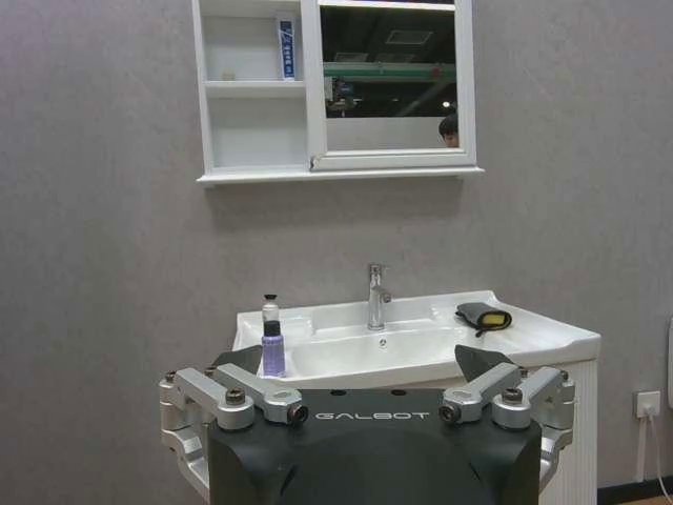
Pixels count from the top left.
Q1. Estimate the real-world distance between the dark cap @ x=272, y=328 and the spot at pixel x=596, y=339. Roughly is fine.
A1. I get 70 cm.

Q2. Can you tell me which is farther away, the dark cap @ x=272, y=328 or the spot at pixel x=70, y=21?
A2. Looks like the spot at pixel x=70, y=21.

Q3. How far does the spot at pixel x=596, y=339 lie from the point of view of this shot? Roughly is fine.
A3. Its depth is about 90 cm.

